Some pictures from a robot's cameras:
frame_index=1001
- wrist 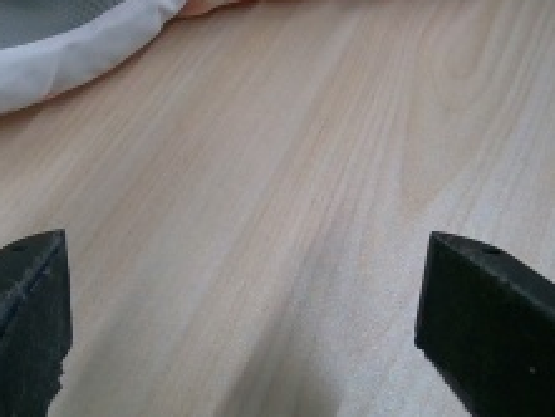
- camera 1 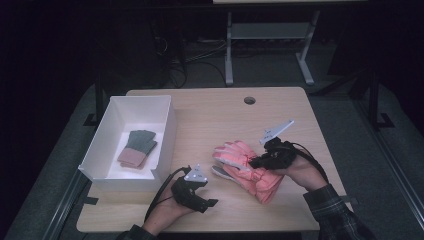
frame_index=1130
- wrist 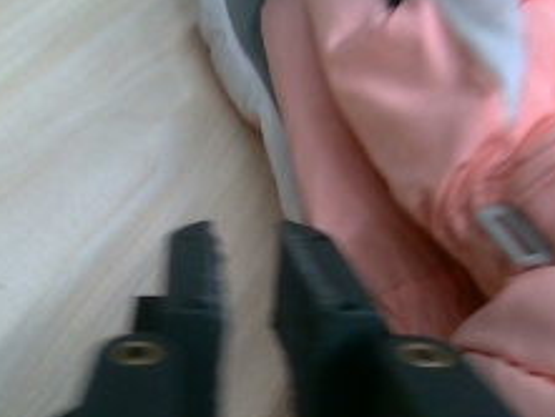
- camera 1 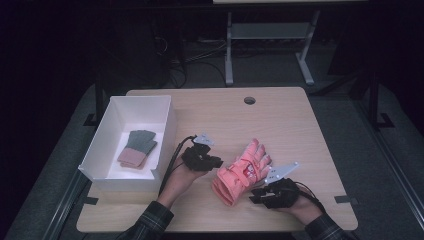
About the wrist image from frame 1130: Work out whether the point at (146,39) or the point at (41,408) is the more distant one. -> the point at (146,39)
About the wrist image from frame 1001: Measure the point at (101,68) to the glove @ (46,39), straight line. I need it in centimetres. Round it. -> about 2 centimetres
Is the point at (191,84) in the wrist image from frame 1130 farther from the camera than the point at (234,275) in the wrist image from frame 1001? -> yes
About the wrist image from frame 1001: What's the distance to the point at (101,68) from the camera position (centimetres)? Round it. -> about 14 centimetres
